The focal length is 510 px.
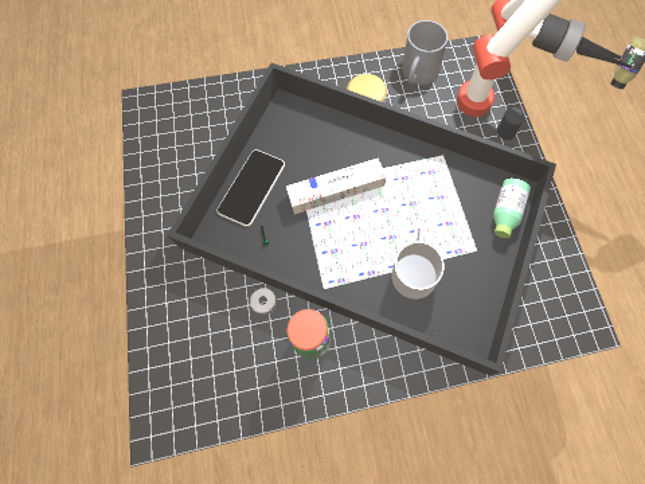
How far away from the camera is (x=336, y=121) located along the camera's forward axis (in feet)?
3.434

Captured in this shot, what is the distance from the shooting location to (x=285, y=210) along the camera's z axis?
3.254ft

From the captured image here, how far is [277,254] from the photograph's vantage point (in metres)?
0.966

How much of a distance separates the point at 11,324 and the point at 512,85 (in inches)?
60.47

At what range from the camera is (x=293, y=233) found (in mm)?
977

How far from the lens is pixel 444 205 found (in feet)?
3.202

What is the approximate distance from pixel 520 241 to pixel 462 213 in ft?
0.399

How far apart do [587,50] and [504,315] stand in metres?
0.560

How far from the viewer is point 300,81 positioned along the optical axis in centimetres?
101.4

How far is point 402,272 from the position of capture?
0.937 meters

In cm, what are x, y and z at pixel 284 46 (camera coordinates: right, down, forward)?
(-14.4, -74.1, 188.0)

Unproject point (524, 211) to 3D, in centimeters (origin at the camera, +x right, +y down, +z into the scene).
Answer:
(39.9, -5.8, 96.2)

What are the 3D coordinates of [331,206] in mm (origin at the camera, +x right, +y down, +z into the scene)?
(19, -70, 989)

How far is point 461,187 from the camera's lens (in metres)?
0.985

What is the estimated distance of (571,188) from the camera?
163.9cm
